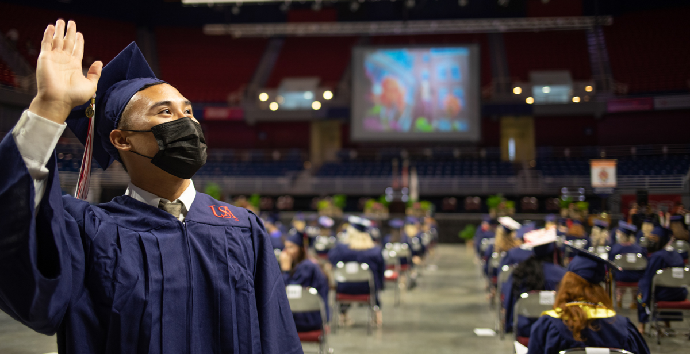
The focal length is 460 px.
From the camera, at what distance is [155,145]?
119 cm

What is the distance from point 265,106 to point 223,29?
387cm

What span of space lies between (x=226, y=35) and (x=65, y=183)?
23998 millimetres

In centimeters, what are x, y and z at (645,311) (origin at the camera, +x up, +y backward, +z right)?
(-158, -543, 352)

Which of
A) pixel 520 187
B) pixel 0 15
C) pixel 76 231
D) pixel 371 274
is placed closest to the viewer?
pixel 76 231

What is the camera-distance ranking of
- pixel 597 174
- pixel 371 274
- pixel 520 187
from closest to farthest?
pixel 371 274
pixel 597 174
pixel 520 187

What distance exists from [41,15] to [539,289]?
18.6 ft

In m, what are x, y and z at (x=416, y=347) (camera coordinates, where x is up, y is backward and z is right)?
(-1.92, -5.21, 0.80)

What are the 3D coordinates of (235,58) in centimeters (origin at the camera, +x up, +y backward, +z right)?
(628, -2461, -582)

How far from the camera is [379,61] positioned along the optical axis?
57.6 ft

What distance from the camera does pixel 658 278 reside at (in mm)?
5102

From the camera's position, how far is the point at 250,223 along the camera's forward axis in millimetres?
1330

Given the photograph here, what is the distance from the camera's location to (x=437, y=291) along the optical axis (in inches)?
348

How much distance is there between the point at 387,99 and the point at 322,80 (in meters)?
6.88

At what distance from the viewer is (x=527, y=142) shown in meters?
22.2

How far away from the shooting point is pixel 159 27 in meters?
23.5

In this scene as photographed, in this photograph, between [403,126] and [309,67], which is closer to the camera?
[403,126]

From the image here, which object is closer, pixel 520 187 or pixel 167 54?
pixel 520 187

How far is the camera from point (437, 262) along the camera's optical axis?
42.2ft

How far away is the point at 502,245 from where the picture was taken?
24.0 ft

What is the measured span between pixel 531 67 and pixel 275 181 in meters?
13.4

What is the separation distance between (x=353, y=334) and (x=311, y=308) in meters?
2.03

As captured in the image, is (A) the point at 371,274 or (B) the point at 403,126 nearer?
(A) the point at 371,274
